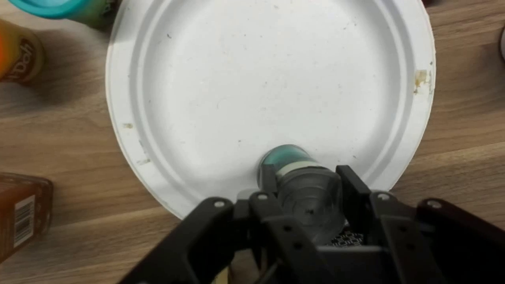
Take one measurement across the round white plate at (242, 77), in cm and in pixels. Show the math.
True size ≈ 21.7 cm
Opposite edges: (109, 108), (430, 108)
Size in the image = 430 - 109 = 321 px
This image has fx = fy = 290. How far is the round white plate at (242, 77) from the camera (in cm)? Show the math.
Distance from the camera = focal length · true size / size in the image = 290 · 21.7 / 321 = 19.6 cm
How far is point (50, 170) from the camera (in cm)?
21.3
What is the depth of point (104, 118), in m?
0.208
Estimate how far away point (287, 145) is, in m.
0.213
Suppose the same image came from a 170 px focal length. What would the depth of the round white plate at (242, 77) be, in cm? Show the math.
Distance from the camera = focal length · true size / size in the image = 170 · 21.7 / 321 = 11.5 cm
